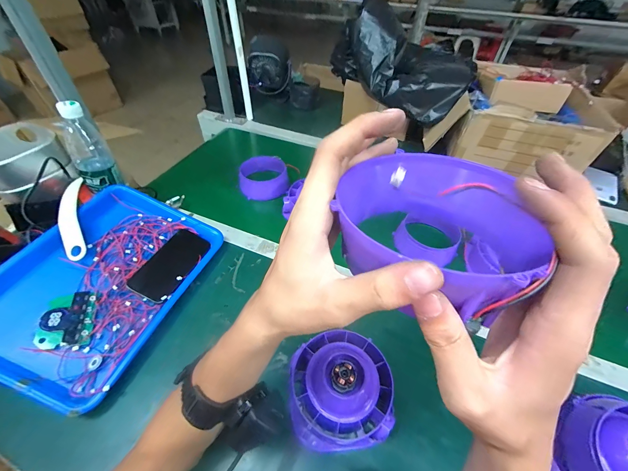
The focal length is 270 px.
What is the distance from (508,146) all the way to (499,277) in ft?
2.32

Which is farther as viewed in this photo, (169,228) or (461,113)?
(461,113)

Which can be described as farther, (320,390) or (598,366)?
(598,366)

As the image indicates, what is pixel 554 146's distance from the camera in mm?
616

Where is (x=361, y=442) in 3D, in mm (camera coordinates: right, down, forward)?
(61, 263, 343)

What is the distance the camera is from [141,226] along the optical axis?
0.52 metres

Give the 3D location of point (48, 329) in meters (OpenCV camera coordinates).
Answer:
(-0.384, 0.136, 0.392)

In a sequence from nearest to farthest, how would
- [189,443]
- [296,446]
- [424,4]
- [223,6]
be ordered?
[189,443] → [296,446] → [223,6] → [424,4]

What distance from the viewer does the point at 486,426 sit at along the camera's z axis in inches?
5.23

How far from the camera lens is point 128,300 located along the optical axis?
443 mm

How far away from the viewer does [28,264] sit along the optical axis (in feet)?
1.41

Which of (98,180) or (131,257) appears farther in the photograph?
(98,180)

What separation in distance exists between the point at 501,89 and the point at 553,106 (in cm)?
14.1

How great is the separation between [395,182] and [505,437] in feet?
0.47

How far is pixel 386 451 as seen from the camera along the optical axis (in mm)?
347

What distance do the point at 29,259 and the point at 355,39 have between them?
31.91 inches

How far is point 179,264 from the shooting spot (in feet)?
1.59

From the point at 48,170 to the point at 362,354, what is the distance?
66.8 cm

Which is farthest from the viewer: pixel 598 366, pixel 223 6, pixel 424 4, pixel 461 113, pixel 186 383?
pixel 424 4

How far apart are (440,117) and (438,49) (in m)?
0.36

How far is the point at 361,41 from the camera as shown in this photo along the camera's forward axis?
671 millimetres

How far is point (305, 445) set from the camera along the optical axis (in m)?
0.34

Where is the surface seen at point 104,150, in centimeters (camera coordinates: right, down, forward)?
(-41.3, -16.7, 53.2)
